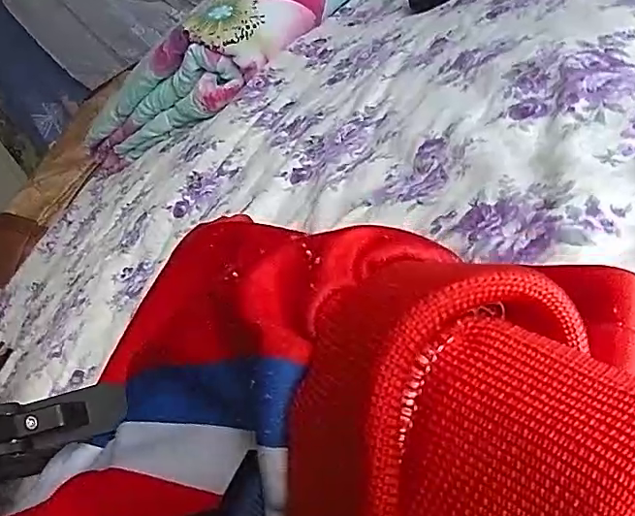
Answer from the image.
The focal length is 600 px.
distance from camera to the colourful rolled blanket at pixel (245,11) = 611 mm.
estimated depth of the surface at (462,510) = 75 mm.
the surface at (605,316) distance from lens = 103 mm.
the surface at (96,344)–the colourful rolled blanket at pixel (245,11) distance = 405 mm.
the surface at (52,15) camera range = 1199 mm.
